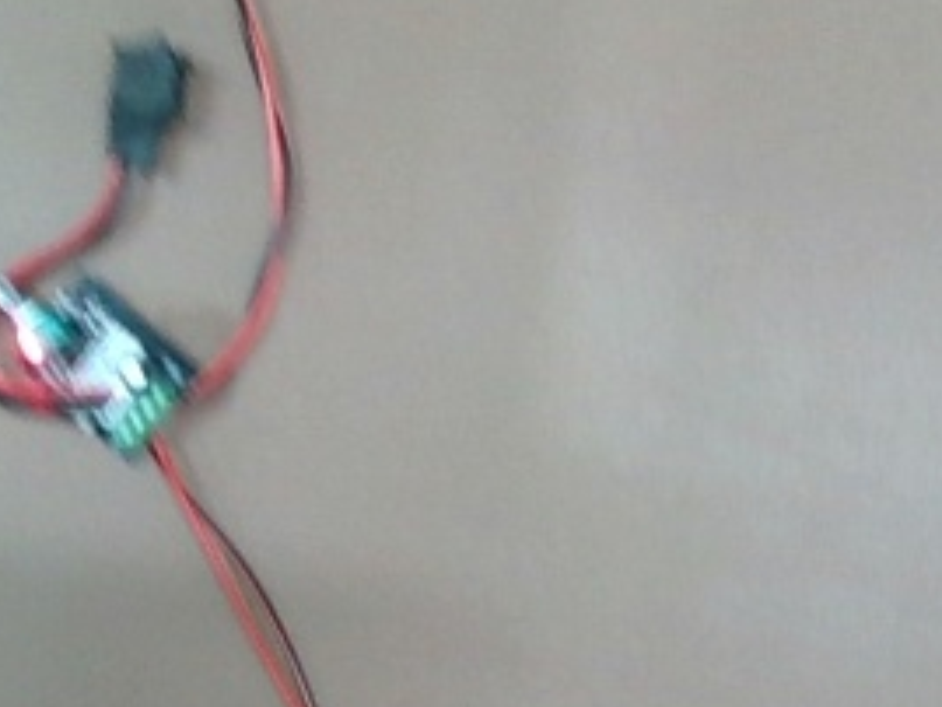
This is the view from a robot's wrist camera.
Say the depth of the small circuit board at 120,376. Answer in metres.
0.401 metres

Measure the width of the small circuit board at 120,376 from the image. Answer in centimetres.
3.3 centimetres

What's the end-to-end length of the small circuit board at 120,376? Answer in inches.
2.1 inches

